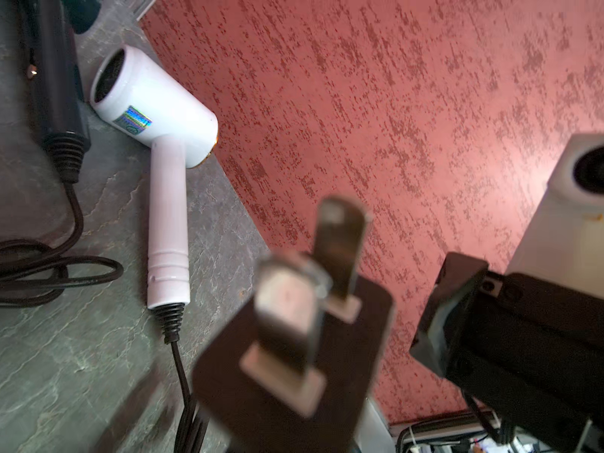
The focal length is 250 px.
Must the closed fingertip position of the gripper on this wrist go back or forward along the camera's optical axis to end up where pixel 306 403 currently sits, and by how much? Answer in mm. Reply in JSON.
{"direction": "back", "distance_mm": 43}

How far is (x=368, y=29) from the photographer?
0.402 m

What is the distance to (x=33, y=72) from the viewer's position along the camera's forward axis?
6.79 inches

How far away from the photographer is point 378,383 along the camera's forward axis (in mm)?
626

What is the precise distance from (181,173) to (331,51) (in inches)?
12.64

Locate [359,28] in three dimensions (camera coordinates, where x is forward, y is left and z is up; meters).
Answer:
(0.403, -0.087, 0.289)

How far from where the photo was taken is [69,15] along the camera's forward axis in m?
0.207

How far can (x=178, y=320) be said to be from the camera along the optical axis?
20.6 cm

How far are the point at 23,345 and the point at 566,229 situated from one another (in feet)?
0.972

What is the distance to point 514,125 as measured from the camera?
42.3 centimetres

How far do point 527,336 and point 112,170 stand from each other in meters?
0.325

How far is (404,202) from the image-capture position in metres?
0.480

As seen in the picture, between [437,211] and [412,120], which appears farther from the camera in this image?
[437,211]

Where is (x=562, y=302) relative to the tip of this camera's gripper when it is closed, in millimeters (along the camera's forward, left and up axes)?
(36, -130, 16)

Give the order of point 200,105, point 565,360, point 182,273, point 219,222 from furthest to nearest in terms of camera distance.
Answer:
point 219,222
point 200,105
point 182,273
point 565,360

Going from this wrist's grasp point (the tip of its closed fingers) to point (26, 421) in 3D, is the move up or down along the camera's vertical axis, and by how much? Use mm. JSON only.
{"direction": "down", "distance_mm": 46}

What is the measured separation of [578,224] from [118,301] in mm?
288

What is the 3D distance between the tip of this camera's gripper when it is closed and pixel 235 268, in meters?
0.268

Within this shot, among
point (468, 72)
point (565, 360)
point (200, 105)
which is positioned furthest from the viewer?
point (468, 72)

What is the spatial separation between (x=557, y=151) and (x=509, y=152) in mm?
63

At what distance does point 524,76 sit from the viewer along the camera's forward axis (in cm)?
40.1

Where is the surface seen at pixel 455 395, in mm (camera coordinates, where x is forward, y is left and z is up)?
(612, -344, -358)

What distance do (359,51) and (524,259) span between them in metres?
0.384

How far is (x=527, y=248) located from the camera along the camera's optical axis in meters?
0.149

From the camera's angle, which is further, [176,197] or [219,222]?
[219,222]

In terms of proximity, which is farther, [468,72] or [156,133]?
[468,72]

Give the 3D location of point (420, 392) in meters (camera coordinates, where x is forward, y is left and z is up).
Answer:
(0.621, -0.273, -0.362)
